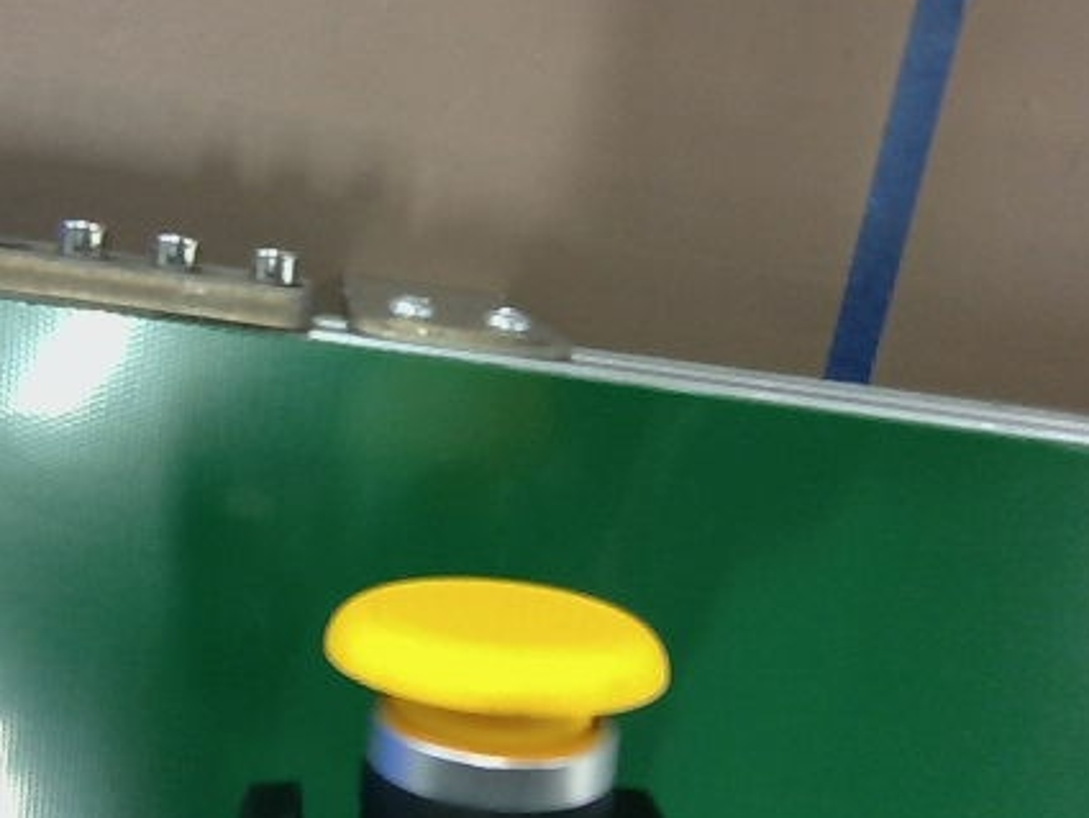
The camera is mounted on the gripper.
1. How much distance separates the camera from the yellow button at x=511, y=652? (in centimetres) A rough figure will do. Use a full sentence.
Measured from the camera, the yellow button at x=511, y=652 is 14 centimetres away.
